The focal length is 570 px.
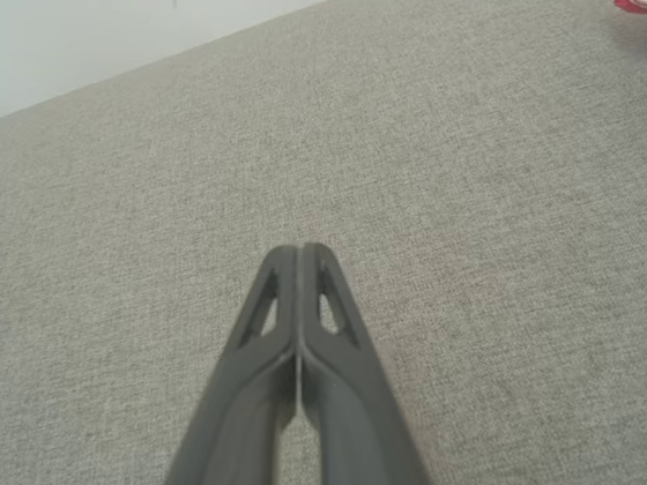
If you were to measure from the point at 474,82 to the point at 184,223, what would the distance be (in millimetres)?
140

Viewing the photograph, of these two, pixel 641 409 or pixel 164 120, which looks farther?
pixel 164 120

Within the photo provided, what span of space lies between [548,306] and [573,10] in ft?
0.588

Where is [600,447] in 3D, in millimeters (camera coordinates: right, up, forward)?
(67, -49, 136)

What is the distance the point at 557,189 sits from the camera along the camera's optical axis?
0.630 feet

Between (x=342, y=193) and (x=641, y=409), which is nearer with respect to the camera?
(x=641, y=409)

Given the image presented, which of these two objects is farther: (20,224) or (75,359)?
(20,224)

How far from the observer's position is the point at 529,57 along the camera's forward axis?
252mm

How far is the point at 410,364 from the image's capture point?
164 mm

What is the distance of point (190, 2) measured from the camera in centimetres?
56.9

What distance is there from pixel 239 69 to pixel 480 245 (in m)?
0.217

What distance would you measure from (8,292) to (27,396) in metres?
0.061

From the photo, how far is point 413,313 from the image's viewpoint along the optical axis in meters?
0.175

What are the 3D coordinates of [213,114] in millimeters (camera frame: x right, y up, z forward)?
(-58, 68, 303)

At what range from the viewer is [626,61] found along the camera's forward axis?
0.231m

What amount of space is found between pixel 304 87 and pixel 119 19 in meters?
0.371

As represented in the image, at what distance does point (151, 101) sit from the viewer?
351 mm

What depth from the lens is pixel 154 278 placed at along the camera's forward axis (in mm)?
219

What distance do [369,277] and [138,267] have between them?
0.097 meters

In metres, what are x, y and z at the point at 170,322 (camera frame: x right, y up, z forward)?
(-0.054, -0.028, 0.200)

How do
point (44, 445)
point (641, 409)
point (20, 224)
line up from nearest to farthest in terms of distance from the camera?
point (641, 409), point (44, 445), point (20, 224)

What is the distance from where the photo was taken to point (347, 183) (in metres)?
0.226

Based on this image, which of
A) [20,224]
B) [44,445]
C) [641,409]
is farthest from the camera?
[20,224]
